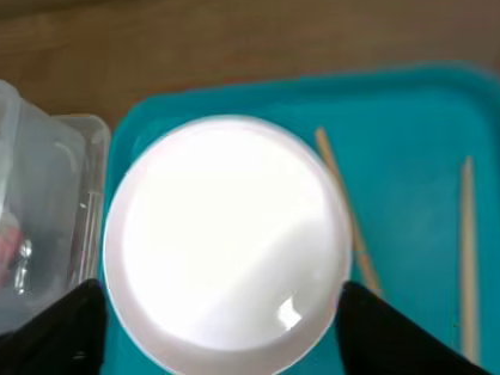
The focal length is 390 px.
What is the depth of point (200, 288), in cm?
29.2
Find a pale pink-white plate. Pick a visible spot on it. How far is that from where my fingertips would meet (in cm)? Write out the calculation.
Where the fingertips would meet: pixel (219, 300), depth ≈ 9.5 cm
Pale pink-white plate: pixel (224, 243), depth ≈ 29.5 cm
Forward = object depth − fingertip depth = 29.5 − 9.5 = 20.0 cm
Right of the fingertips ≈ 0.3 cm
Down from the fingertips ≈ 3.0 cm
Straight-line distance = √(forward² + right² + down²) = √(20.0² + 0.3² + 3.0²) = 20.2 cm
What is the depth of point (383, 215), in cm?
26.6
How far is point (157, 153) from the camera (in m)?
0.314
